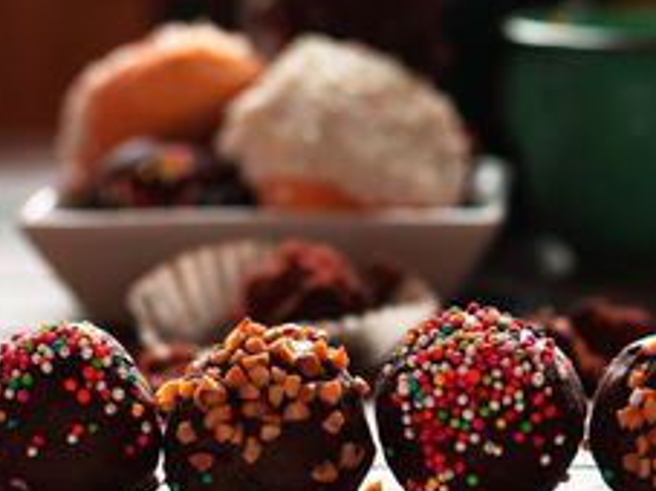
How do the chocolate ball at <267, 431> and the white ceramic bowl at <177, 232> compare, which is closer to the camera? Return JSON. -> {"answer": "chocolate ball"}
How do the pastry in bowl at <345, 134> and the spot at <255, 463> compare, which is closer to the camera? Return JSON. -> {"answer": "spot at <255, 463>"}
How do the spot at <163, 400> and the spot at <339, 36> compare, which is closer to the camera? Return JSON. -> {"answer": "spot at <163, 400>"}
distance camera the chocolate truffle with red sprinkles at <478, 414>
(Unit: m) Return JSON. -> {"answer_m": 0.718}
